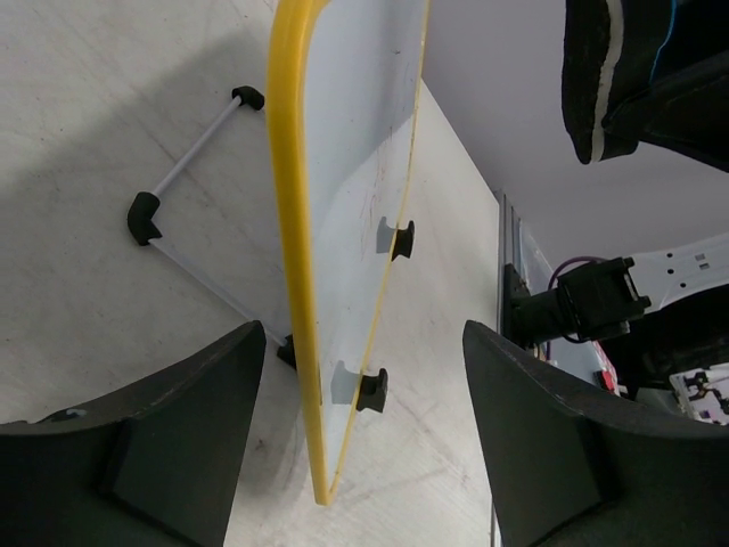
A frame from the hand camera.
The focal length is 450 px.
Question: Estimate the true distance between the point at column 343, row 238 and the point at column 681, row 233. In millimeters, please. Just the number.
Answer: 874

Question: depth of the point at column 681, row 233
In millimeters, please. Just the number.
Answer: 793

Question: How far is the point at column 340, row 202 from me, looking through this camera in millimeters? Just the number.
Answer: 122

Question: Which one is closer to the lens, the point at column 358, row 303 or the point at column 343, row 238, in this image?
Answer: point at column 343, row 238

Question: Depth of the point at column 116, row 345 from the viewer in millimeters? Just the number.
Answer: 181

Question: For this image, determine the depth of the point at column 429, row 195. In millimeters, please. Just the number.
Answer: 518

